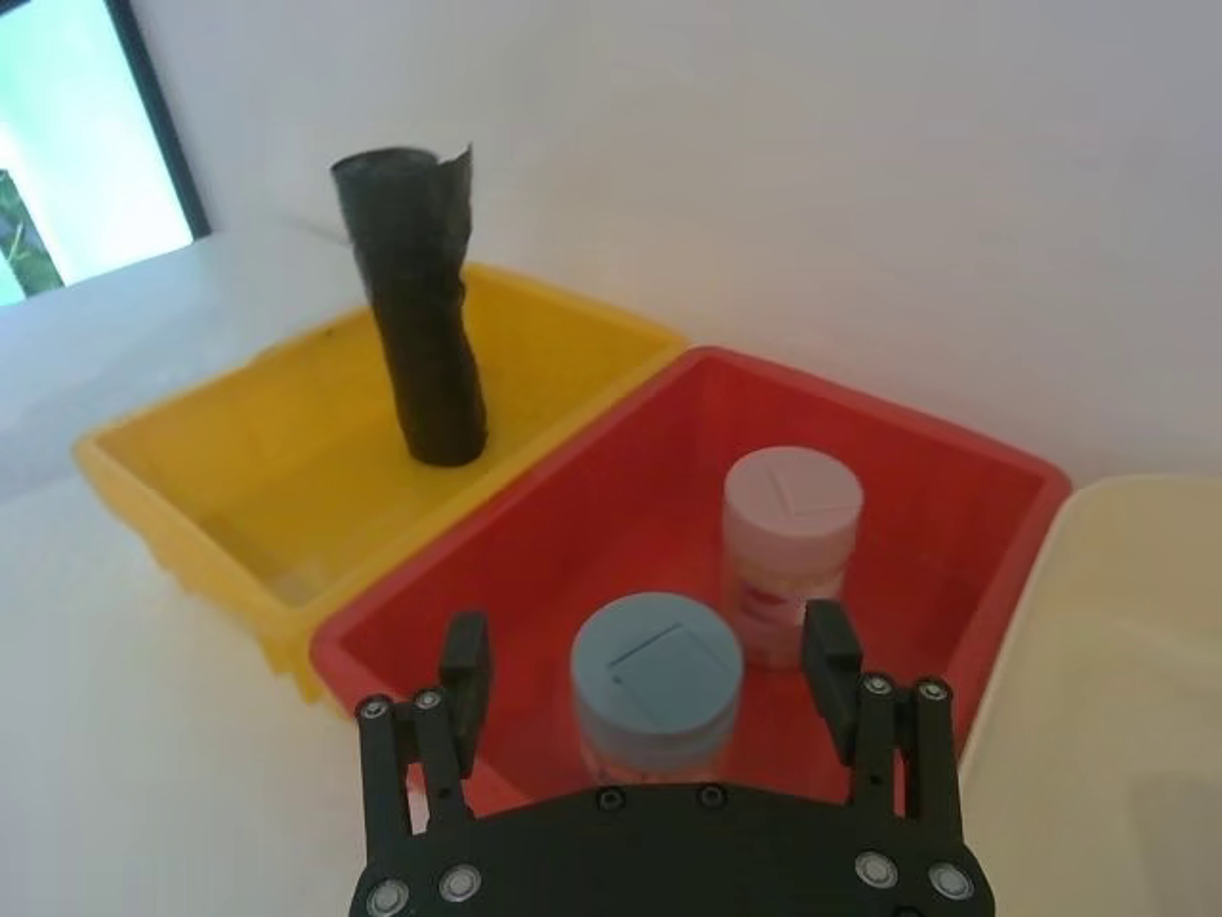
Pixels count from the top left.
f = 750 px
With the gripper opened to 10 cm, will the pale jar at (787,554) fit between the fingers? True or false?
True.
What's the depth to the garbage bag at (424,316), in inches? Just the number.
14.0
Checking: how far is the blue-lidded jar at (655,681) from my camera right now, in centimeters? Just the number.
21.7
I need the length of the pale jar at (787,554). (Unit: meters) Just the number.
0.091
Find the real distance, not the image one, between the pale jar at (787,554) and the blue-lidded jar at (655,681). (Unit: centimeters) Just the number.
7.8
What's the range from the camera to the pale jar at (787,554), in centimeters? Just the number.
26.9
